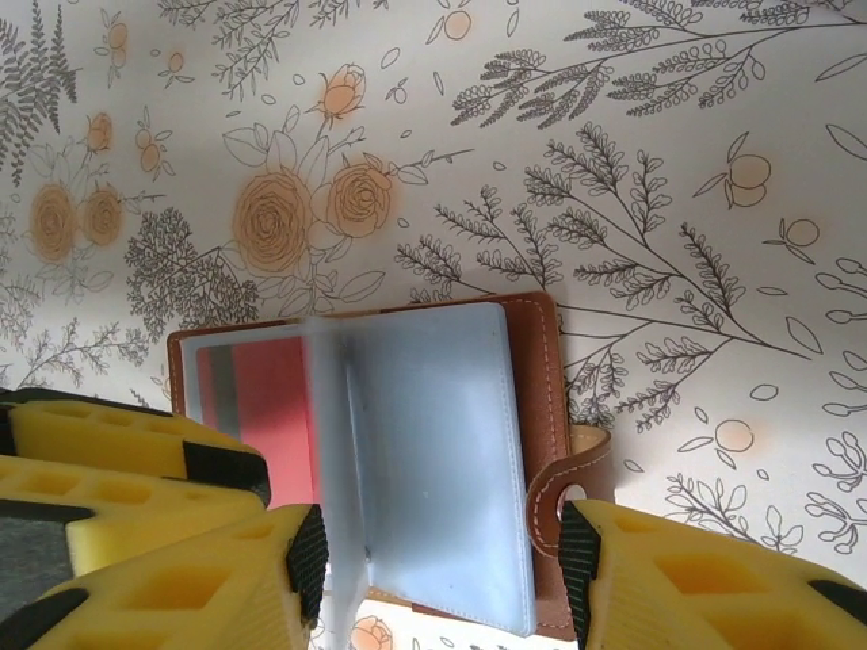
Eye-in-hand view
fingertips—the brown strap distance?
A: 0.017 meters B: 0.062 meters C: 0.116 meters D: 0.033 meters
B
